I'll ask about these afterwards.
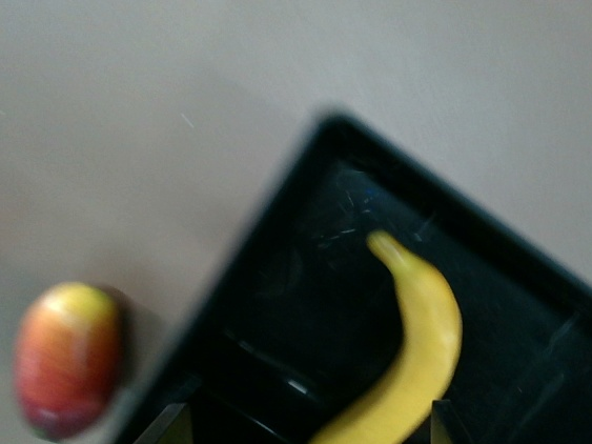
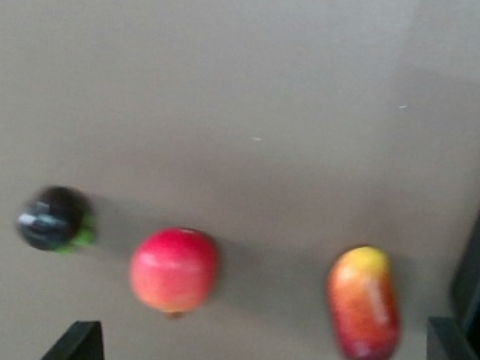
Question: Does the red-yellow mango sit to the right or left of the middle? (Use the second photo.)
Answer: right

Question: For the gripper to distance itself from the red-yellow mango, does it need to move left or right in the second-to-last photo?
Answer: right

